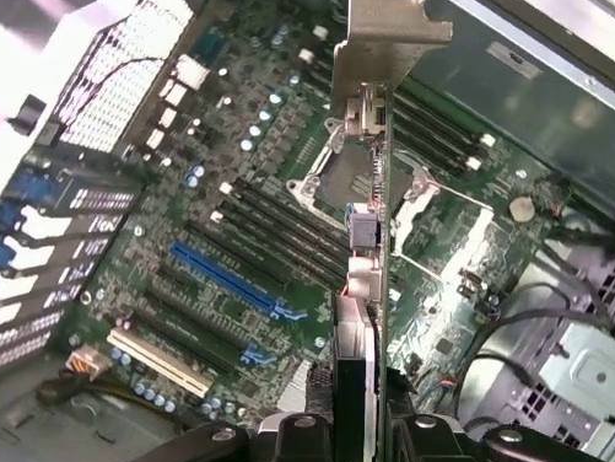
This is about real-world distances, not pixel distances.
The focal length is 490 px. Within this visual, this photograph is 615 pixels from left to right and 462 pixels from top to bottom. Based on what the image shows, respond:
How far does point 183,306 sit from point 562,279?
0.31 metres

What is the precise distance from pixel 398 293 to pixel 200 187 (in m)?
0.17

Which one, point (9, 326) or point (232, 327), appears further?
point (232, 327)

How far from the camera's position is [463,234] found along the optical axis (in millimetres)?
372

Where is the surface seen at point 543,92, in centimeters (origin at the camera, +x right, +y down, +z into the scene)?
(13.0, -7.6, 26.0)

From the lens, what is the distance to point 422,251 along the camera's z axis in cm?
37.3

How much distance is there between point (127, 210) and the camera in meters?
0.37

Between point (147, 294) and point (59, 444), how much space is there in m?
0.12

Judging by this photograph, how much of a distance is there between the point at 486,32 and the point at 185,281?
269 mm

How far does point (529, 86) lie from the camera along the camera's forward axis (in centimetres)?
26.4

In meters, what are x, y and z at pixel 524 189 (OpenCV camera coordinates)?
(0.170, -0.032, 0.369)

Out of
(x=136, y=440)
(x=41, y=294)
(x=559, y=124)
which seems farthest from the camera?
(x=136, y=440)

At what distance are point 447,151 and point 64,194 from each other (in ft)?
0.86

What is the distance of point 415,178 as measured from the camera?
369 mm

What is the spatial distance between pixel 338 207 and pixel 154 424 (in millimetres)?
217

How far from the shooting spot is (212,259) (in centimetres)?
37.9

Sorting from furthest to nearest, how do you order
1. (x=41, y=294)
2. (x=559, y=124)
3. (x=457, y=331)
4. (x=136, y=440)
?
1. (x=457, y=331)
2. (x=136, y=440)
3. (x=41, y=294)
4. (x=559, y=124)

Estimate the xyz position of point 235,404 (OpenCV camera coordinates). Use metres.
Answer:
(-0.057, 0.138, 0.383)

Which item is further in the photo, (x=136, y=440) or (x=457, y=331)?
(x=457, y=331)

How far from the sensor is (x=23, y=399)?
32.1 cm

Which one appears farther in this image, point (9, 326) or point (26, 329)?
point (26, 329)

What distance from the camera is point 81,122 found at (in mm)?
287

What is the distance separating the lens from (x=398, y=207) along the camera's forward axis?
37.1 centimetres
